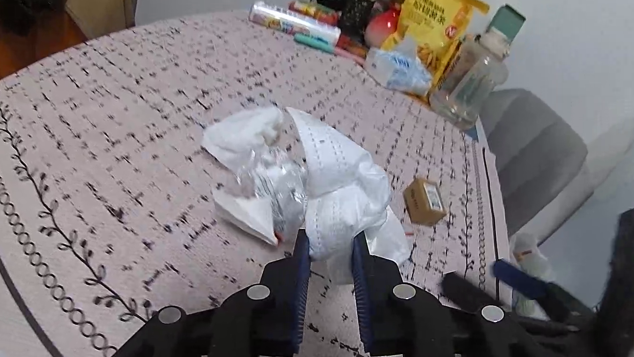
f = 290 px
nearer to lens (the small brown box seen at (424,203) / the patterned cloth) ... the patterned cloth
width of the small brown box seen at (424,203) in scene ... 0.040 meters
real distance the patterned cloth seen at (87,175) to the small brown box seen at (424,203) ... 0.318 meters
